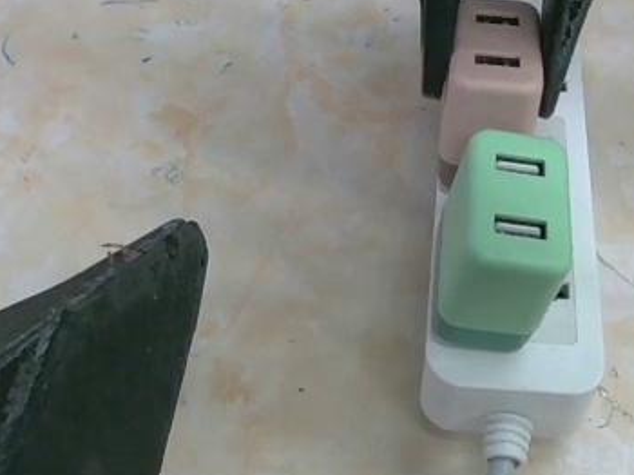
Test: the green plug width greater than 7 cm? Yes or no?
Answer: No.
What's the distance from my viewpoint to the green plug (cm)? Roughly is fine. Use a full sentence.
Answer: Along the camera's viewing axis, the green plug is 18 cm out.
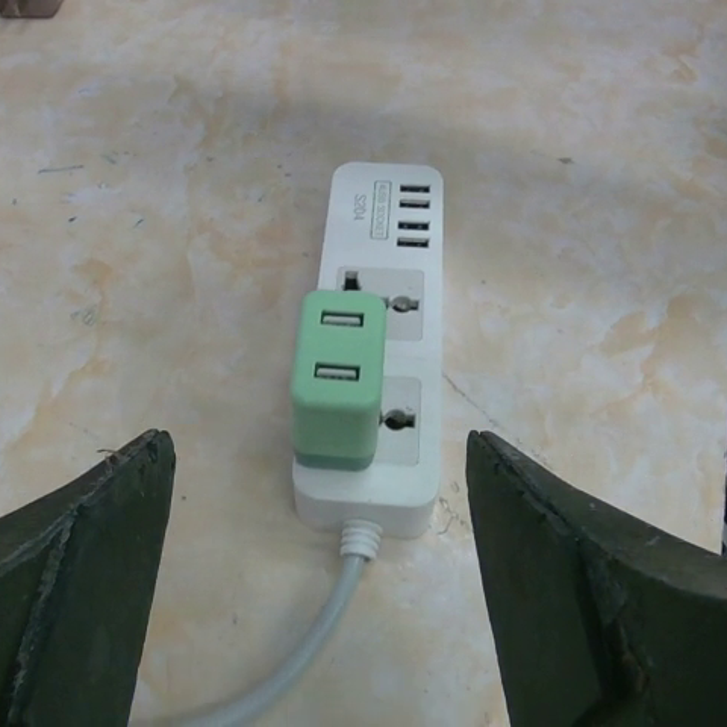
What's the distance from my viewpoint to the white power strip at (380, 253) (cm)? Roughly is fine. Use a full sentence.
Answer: Along the camera's viewing axis, the white power strip at (380, 253) is 26 cm out.
